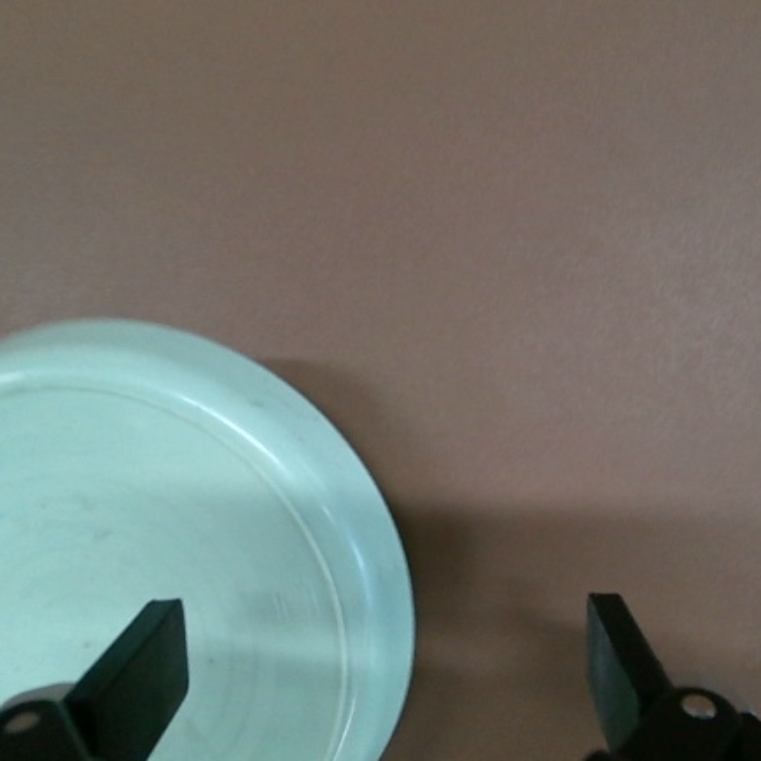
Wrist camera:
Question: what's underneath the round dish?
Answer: the dish is resting on a plain brown surface.

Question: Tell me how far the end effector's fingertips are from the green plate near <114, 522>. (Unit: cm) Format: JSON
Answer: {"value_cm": 8.7}

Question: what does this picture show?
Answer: a pale mint-green plate, partly cut off at the left, sits on a plain brown surface with two black gripper fingers at the bottom of the view.

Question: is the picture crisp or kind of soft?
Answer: it's a bit soft and grainy, without much fine detail.

